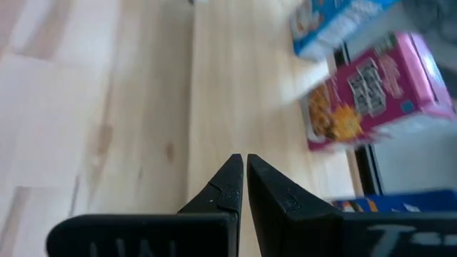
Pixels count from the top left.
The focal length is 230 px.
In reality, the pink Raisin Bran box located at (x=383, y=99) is 3.1 in wide.
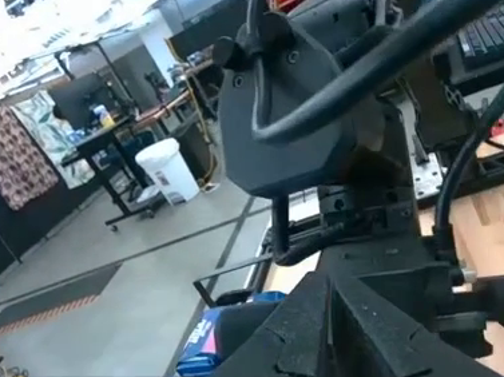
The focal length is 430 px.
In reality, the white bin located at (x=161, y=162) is 14.8 in wide.
